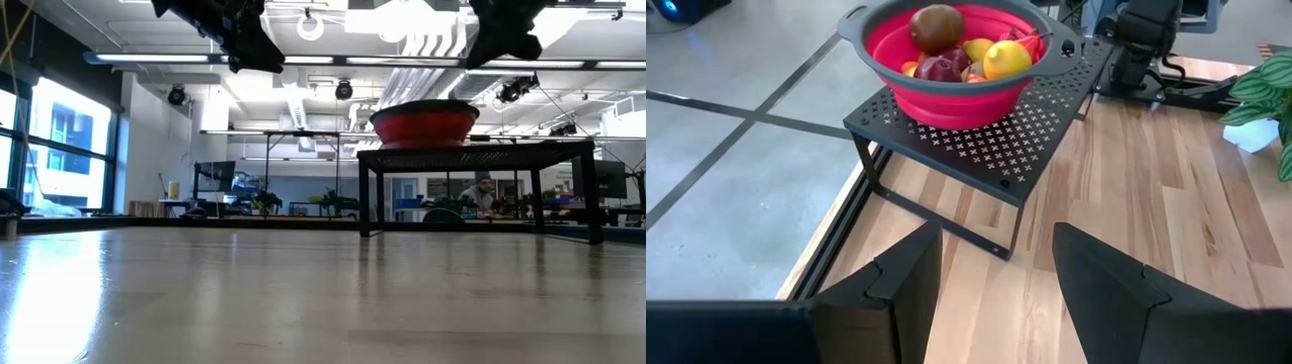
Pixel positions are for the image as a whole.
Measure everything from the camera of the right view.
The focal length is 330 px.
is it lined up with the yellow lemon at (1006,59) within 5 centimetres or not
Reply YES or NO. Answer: NO
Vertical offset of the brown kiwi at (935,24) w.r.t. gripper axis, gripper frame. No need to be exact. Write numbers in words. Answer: Up ten centimetres
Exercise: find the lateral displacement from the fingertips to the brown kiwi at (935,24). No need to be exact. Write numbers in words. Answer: Left five centimetres
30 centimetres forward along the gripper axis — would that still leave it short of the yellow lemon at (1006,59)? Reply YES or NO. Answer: NO
